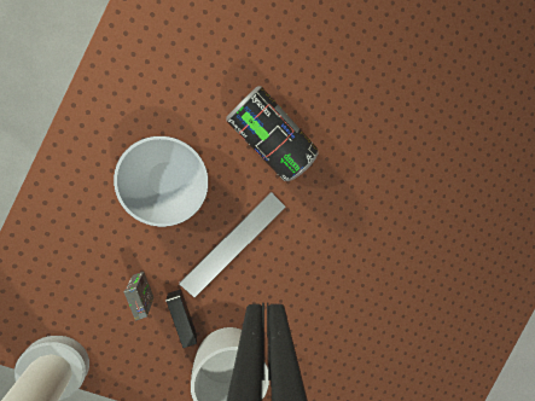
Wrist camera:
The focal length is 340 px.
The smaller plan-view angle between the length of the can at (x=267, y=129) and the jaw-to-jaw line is 47°.
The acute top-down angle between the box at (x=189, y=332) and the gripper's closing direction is 75°.
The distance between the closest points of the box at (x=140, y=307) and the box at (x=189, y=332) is 2.0 centimeters.
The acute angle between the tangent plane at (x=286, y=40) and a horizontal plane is 0°.
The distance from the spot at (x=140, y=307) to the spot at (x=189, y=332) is 9.0 centimeters.
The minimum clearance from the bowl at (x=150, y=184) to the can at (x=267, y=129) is 5.9 centimeters.
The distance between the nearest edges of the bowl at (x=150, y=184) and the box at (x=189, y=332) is 10.9 centimeters.
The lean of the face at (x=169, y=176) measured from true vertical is 90°.
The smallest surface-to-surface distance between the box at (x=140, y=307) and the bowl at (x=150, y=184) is 8.1 centimeters.
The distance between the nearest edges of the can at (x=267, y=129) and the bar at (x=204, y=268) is 2.9 centimeters.
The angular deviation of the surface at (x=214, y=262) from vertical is 90°.
